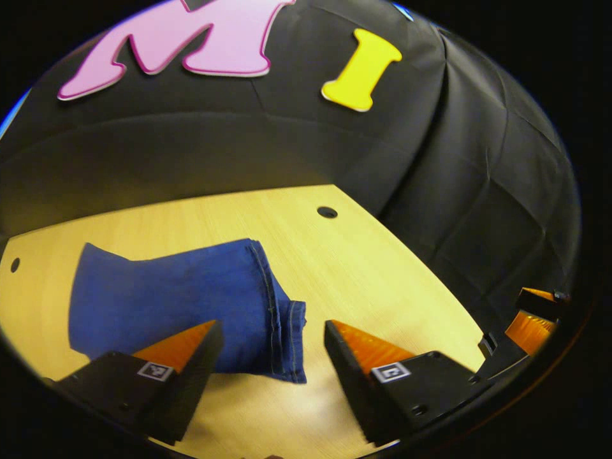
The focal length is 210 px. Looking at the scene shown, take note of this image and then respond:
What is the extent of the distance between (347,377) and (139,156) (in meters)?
0.39

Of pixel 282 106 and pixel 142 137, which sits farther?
pixel 282 106

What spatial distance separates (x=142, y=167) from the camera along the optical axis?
23.7 cm

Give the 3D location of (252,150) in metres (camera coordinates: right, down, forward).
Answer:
(-0.092, -0.163, 0.335)

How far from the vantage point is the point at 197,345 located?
9.6 centimetres

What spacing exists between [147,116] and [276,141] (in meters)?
0.23

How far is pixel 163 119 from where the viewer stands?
0.653ft

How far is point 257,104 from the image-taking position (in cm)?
26.0

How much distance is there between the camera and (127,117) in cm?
15.7

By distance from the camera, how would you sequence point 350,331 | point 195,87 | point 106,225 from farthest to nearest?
point 106,225
point 195,87
point 350,331

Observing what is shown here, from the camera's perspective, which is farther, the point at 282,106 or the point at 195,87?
the point at 282,106

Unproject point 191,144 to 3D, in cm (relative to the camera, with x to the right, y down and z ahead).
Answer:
(-17.6, -15.7, 26.0)

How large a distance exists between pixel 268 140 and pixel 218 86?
14.7 cm

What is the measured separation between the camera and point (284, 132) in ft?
1.09

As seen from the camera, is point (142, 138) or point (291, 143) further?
point (291, 143)

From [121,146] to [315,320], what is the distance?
1.375ft

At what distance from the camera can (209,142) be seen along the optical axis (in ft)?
0.91

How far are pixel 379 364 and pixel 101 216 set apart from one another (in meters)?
0.53

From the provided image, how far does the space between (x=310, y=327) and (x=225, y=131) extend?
0.36 meters

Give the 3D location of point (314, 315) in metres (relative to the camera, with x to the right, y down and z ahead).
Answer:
(0.016, 0.142, 0.273)

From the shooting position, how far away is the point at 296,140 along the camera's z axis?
36.2 centimetres

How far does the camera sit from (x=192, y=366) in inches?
2.80

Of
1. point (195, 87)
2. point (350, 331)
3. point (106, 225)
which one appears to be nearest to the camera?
point (350, 331)
